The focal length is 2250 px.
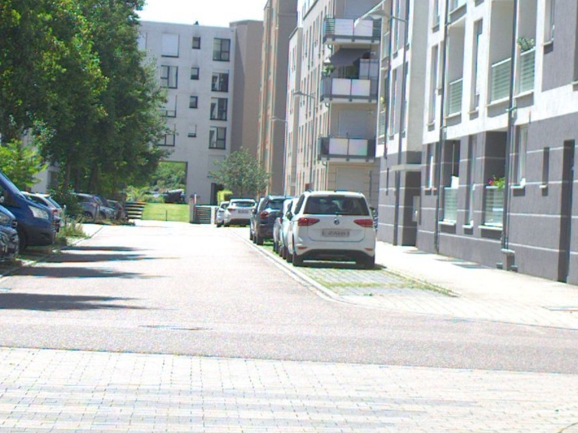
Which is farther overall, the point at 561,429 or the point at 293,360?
the point at 293,360

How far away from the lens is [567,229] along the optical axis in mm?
43563

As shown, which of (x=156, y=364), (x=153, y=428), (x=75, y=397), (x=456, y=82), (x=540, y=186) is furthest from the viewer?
(x=456, y=82)

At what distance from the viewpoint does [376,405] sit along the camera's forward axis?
1654 cm

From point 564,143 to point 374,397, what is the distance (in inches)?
1096

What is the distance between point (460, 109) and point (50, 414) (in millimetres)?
48514

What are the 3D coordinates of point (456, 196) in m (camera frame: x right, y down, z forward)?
(4.59, -0.54, 61.62)

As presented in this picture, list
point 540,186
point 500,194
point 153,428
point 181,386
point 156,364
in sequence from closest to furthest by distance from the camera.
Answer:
point 153,428 → point 181,386 → point 156,364 → point 540,186 → point 500,194

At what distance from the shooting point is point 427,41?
236 ft

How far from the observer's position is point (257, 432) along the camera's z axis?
48.0 feet

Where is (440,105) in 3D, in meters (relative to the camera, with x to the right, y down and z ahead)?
(4.79, -3.51, 71.43)

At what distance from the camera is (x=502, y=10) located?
5489 centimetres

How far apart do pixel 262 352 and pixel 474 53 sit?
135ft

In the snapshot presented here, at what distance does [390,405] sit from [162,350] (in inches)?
179

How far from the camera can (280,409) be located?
631 inches

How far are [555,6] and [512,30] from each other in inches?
180

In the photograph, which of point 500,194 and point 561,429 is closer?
point 561,429

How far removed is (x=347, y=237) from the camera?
157 ft

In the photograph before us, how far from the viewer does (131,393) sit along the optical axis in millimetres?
16836

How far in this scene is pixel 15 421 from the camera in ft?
48.0

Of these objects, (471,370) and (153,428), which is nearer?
(153,428)

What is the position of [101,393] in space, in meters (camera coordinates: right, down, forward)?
(-1.41, 1.32, 16.86)

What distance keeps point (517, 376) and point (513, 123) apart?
32452mm
